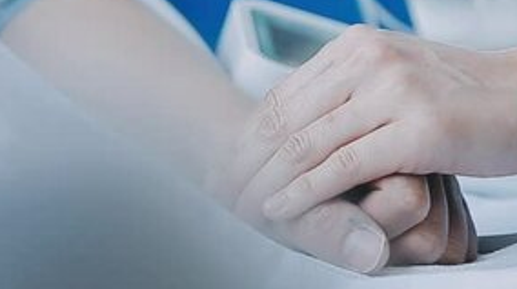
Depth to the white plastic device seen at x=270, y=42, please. I'd say 124.3 centimeters.
